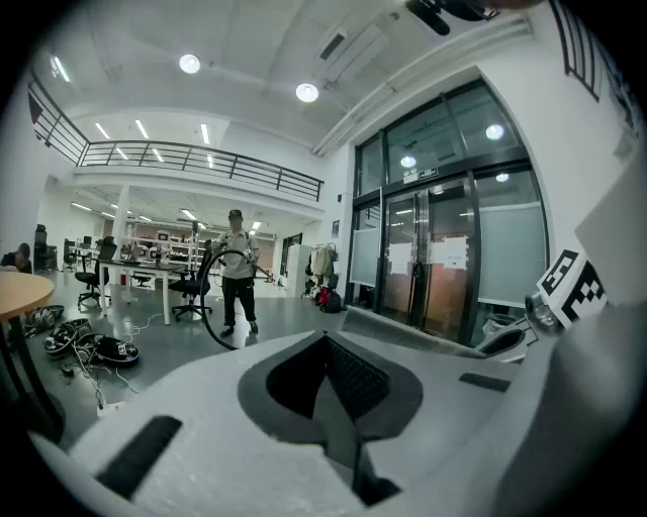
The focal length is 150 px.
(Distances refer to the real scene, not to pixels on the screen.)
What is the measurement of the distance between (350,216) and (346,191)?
677 millimetres

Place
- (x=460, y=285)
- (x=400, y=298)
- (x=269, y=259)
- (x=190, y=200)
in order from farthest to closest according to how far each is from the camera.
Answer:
(x=269, y=259) → (x=190, y=200) → (x=400, y=298) → (x=460, y=285)

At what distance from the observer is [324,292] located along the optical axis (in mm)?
3504

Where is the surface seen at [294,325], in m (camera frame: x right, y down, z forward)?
(-0.469, 1.124, 2.364)

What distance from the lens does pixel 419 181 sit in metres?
2.270

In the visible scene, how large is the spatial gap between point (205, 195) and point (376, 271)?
4407mm

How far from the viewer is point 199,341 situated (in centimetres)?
134.4

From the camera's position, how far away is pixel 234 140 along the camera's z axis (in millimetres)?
3409

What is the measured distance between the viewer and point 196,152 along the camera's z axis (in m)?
2.893

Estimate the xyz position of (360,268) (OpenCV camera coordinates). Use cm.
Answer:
(87.7, 24.9, 353.6)

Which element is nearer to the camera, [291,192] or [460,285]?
[460,285]

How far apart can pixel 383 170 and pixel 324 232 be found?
229.3 cm

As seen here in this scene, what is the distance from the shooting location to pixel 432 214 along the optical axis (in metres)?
2.165

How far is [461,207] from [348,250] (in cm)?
253.9

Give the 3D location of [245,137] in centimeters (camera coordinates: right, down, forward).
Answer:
(-232.0, -357.5, 355.1)

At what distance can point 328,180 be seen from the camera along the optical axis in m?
4.550

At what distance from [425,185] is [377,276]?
1932 mm

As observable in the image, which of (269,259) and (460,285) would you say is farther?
(269,259)

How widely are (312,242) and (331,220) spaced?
1270 mm

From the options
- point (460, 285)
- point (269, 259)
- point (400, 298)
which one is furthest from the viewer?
point (269, 259)

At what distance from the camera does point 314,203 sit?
4398 millimetres

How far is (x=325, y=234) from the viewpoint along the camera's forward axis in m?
4.370
